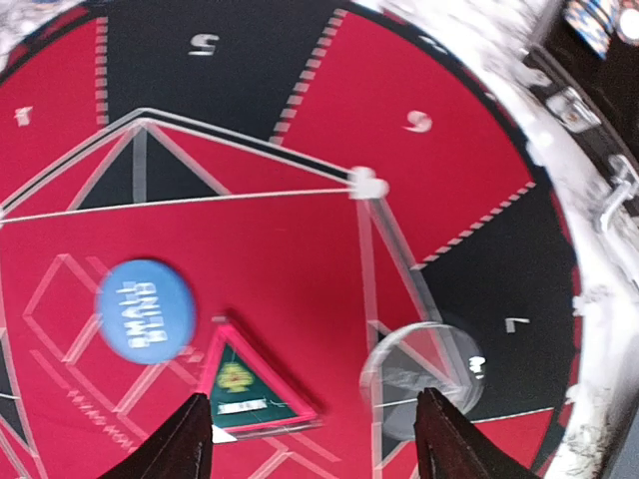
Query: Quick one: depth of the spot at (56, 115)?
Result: Approximately 14.5 centimetres
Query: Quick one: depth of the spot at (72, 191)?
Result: Approximately 14.4 centimetres
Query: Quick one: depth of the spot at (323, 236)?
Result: Approximately 15.4 centimetres
